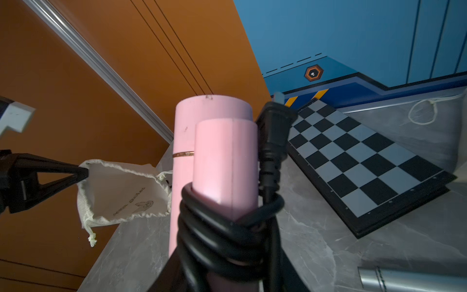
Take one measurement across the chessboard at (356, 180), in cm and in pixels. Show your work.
True size ≈ 17.9 cm
Edge pixels: (337, 214), (382, 135)
Size in pixels = √((382 - 337)² + (214 - 135)²) = 91 px
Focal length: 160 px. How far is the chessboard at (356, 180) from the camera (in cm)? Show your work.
Depth = focal length · true size / size in pixels = 160 · 17.9 / 91 = 31.5 cm
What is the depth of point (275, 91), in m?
0.53
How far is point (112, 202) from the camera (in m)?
0.29
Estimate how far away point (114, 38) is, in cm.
58.4
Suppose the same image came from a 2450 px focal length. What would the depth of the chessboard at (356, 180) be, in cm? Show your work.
Depth = focal length · true size / size in pixels = 2450 · 17.9 / 91 = 481.9 cm
